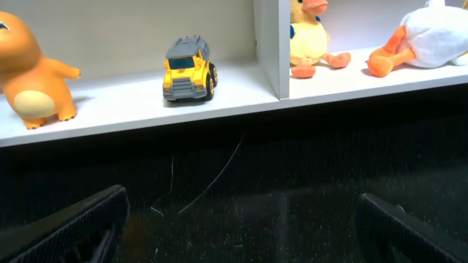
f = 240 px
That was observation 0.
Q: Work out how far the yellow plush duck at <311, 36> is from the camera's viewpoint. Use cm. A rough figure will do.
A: 33 cm
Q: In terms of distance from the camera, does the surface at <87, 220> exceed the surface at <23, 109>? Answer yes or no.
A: No
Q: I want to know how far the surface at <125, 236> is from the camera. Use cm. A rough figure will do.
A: 26 cm
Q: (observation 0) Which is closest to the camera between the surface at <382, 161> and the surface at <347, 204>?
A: The surface at <347, 204>
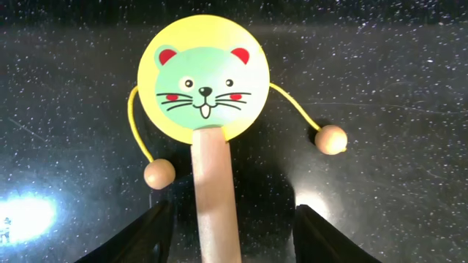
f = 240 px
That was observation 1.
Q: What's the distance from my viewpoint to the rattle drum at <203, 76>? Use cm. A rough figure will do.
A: 8 cm
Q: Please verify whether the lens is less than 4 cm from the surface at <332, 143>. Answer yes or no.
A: No
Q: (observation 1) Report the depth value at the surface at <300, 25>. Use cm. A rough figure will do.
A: 10 cm
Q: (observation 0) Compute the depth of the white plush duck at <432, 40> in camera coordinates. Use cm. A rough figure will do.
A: 29 cm
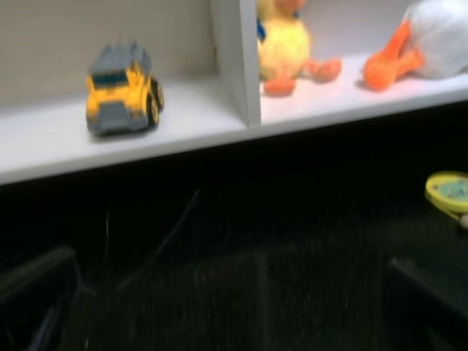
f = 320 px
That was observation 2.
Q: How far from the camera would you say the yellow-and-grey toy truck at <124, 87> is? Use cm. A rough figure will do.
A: 27 cm
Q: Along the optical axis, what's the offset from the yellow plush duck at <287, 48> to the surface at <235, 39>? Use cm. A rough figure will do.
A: -5 cm
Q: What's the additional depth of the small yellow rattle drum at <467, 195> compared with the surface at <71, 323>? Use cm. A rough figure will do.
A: 7 cm
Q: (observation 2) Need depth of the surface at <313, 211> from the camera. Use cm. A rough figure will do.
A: 33 cm
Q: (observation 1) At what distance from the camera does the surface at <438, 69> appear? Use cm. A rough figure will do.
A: 10 cm
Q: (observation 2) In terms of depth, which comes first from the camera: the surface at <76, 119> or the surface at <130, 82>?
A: The surface at <130, 82>
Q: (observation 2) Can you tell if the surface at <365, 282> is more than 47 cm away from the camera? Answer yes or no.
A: No
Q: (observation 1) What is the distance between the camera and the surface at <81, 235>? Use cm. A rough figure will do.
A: 10 cm
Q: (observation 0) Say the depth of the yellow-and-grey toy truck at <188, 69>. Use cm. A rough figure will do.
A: 29 cm
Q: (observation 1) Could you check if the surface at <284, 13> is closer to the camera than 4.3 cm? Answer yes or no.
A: No
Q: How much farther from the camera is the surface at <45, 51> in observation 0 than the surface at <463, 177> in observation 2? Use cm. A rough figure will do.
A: 9 cm
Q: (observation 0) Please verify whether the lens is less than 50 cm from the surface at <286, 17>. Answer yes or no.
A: Yes
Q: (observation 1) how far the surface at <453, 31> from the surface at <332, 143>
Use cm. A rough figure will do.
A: 7 cm
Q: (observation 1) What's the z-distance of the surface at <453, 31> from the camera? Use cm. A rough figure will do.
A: 10 cm
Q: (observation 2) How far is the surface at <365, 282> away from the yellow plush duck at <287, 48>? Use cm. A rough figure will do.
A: 24 cm
